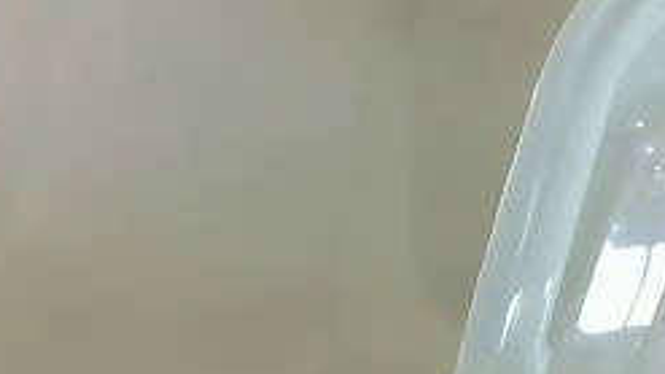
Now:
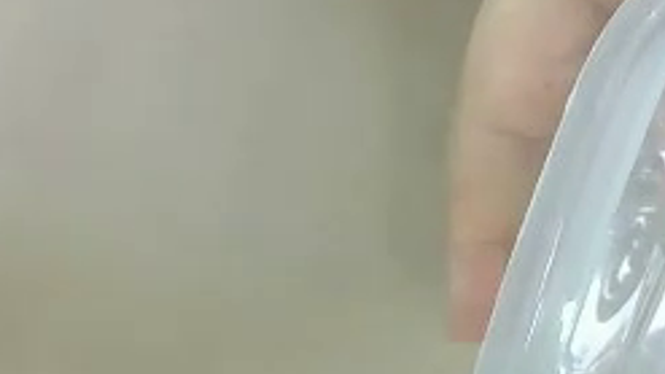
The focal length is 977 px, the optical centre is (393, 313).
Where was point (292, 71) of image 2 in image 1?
out of view
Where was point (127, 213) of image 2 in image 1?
out of view
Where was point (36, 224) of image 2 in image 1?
out of view
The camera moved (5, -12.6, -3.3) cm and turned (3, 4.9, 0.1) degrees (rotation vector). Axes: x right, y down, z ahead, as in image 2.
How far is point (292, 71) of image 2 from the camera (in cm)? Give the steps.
Match in image 1: out of view, so can't triangulate
Depth by eye ~ 28.5 cm
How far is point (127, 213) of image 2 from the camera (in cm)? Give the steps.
Match in image 1: out of view, so can't triangulate
Depth by eye ~ 29.0 cm
